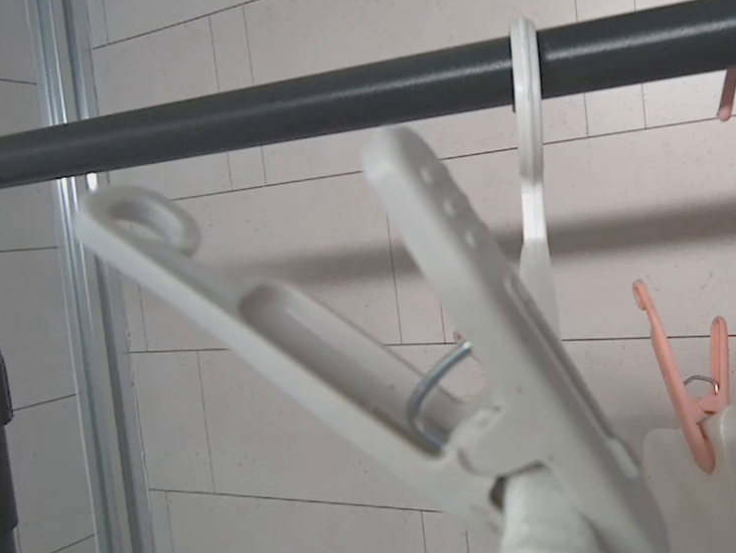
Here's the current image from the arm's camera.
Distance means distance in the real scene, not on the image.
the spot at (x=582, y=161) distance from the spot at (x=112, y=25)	43.2 cm
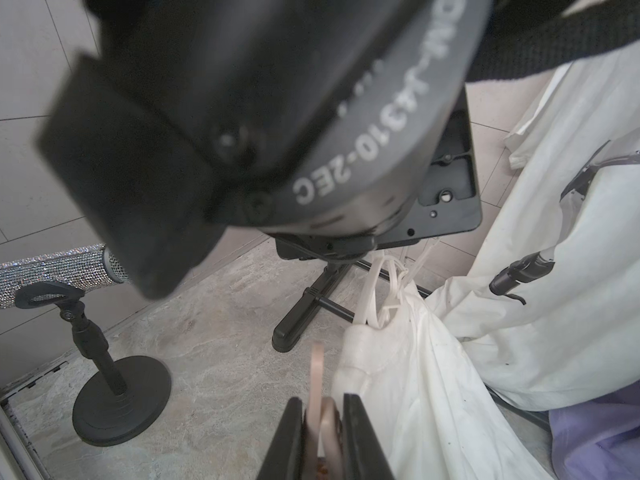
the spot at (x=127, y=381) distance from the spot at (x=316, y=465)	44.1 cm
